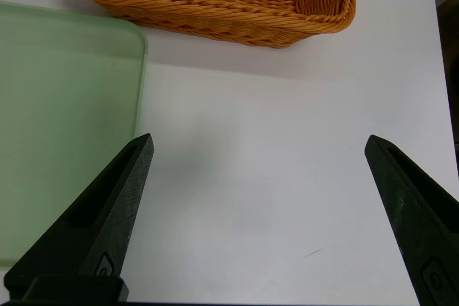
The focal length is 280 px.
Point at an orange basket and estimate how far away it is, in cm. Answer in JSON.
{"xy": [241, 21], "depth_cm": 26.0}
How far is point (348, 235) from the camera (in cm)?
31.5
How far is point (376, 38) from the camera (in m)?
0.388
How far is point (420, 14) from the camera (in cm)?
41.4
